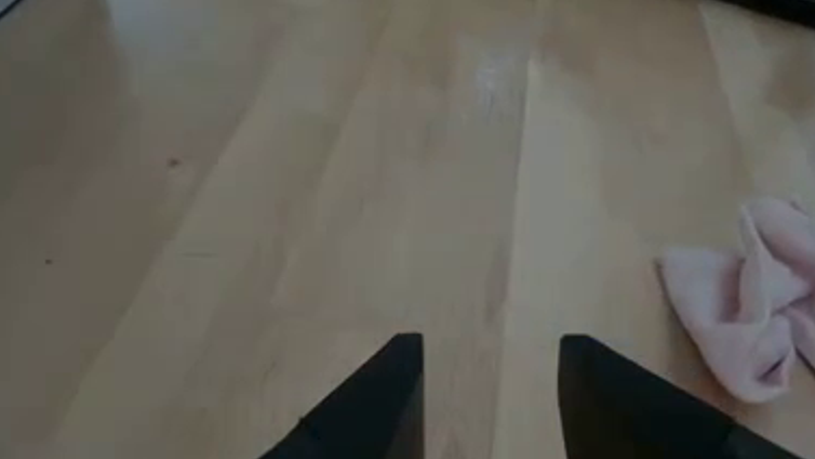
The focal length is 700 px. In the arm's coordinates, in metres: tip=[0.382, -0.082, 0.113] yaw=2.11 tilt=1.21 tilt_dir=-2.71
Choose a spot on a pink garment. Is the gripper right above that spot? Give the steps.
Pink garment: at (768, 304)
Where the gripper would land: below the image
Error right in the image ≈ 0.162 m
Error up in the image ≈ 0.137 m
Image right, in the arm's axes = (cos(yaw), sin(yaw)) = (cos(2.11), sin(2.11)) = (-0.513, 0.858)
Image up, in the arm's axes = (-sin(yaw), cos(yaw)) = (-0.858, -0.513)
Move = error right × image right + error up × image up = 0.162 × (-0.513, 0.858) + 0.137 × (-0.858, -0.513) = (-0.201, 0.069) m
New position = tip + move = (0.382, -0.082) + (-0.201, 0.069) = (0.181, -0.013) m
Length of the move = √((-0.201)² + 0.069²) = 0.213 m
Lined up (within 0.02 m)? 0.213 ≥ 0.02, so no
